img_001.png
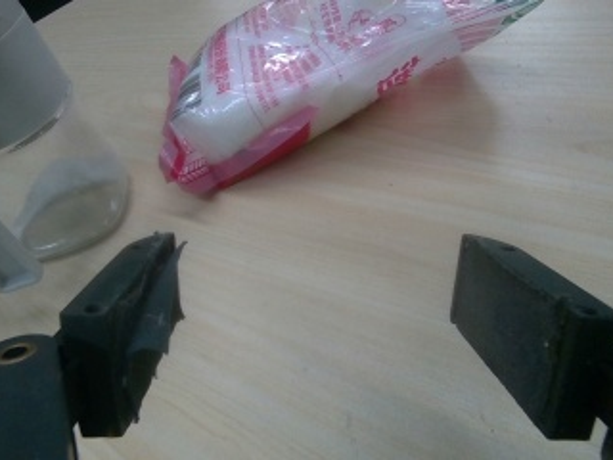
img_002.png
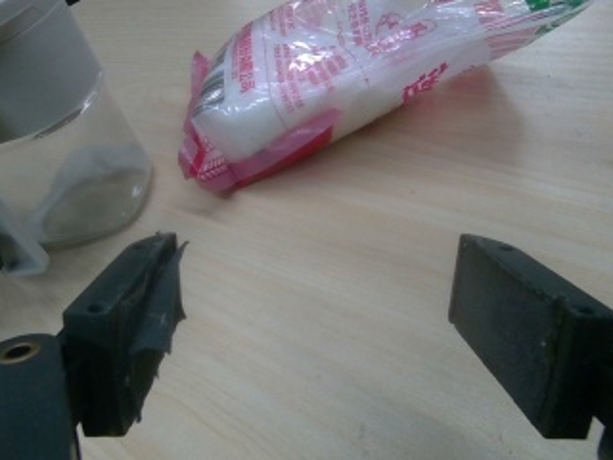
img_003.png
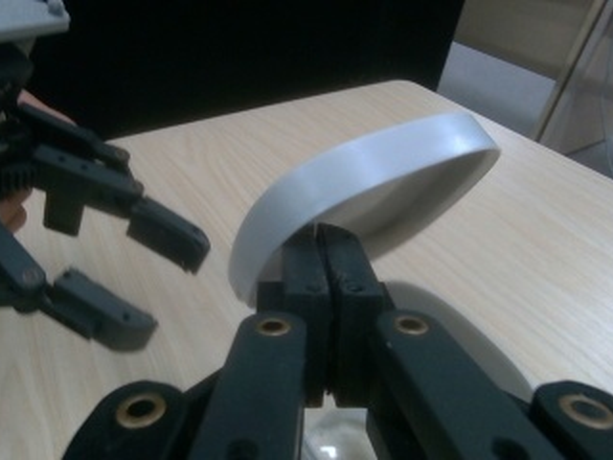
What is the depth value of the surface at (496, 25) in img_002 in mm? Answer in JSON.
{"estimate_mm": 192}
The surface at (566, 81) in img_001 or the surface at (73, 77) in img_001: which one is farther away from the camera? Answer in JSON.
{"estimate": "surface at (73, 77) in img_001"}
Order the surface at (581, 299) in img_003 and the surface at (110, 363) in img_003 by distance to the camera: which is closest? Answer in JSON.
{"estimate": "surface at (110, 363) in img_003"}
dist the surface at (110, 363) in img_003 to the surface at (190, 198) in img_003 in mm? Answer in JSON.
{"estimate_mm": 160}
